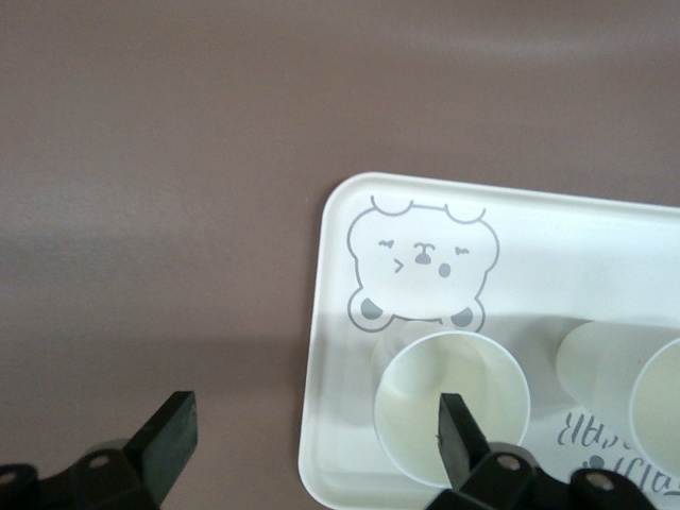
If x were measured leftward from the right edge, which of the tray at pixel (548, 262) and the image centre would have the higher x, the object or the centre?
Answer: the centre
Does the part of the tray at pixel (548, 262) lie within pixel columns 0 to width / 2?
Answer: no
